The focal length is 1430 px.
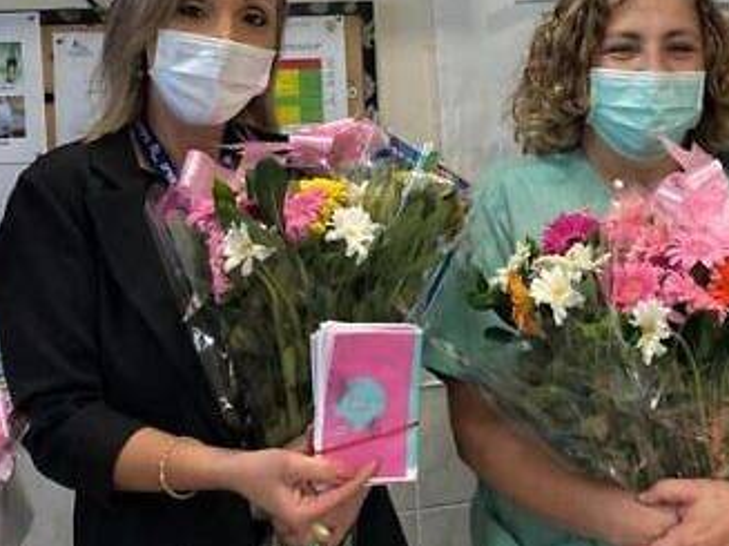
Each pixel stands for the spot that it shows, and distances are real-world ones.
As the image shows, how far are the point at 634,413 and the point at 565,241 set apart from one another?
0.18m

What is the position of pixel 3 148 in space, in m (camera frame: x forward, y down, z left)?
(2.34, -0.20, 0.57)

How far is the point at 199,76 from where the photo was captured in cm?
163

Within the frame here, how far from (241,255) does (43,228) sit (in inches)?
13.3

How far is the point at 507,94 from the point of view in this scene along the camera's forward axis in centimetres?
252

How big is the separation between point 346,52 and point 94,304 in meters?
0.98

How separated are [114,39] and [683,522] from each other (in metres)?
0.84

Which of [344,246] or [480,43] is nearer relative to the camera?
[344,246]

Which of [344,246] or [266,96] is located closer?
[344,246]

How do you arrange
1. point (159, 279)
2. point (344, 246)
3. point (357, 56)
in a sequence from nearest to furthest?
1. point (344, 246)
2. point (159, 279)
3. point (357, 56)

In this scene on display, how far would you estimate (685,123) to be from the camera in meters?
1.68

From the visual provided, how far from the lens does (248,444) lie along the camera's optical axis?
1507 mm

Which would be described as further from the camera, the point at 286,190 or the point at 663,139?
the point at 663,139

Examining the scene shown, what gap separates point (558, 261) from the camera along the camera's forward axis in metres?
1.35

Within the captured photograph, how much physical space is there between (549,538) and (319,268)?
0.50 meters

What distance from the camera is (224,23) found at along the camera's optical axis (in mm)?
1655

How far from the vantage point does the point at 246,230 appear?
1.36 meters

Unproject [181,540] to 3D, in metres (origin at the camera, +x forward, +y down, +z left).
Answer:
(1.59, 0.29, 0.19)

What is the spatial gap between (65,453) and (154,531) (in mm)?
144

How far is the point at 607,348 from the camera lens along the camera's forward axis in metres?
1.35

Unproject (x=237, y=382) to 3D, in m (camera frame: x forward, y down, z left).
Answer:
(1.47, 0.11, 0.13)

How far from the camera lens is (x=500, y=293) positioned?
1404 mm

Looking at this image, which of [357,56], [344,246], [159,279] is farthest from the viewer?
[357,56]
